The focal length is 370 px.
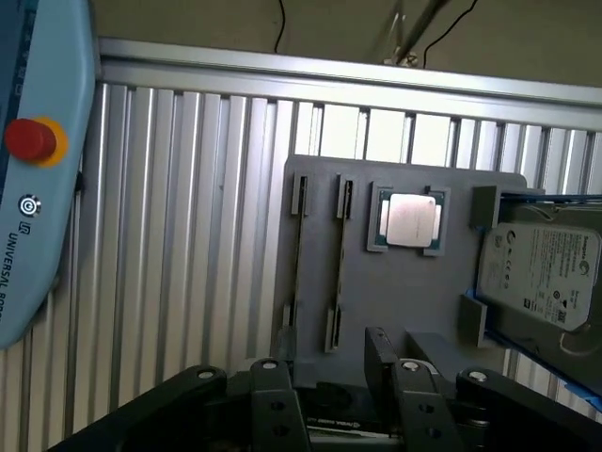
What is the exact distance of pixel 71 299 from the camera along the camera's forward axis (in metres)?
0.329

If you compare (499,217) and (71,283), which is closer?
(499,217)

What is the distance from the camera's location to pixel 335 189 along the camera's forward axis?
0.315 metres

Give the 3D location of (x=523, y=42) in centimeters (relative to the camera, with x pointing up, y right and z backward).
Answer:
(58.5, 69.7, -114.3)

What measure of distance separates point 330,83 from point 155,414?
0.974 feet

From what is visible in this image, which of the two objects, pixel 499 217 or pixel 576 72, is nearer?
pixel 499 217

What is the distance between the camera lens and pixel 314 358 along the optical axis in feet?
1.062

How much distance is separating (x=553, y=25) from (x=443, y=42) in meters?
0.350

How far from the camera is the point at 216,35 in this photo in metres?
1.144

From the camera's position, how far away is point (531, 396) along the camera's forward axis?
0.090 m

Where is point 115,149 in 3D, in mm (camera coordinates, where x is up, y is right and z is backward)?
(71, -162, -321)

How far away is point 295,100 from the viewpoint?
0.320 metres

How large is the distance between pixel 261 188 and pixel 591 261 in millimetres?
236

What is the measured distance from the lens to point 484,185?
29.6 centimetres

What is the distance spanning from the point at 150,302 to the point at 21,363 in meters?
0.132

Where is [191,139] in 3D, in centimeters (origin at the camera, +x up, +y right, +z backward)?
(7.9, -9.4, -32.1)

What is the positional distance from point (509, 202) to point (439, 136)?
0.083m

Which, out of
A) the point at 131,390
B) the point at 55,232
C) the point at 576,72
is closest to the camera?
the point at 55,232

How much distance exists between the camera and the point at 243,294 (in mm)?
330

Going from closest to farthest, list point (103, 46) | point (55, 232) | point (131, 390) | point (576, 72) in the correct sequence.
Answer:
point (55, 232) < point (103, 46) < point (131, 390) < point (576, 72)

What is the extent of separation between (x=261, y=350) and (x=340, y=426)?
4.31 inches

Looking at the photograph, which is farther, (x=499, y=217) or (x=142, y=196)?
(x=142, y=196)

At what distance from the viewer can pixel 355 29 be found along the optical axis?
1139 millimetres
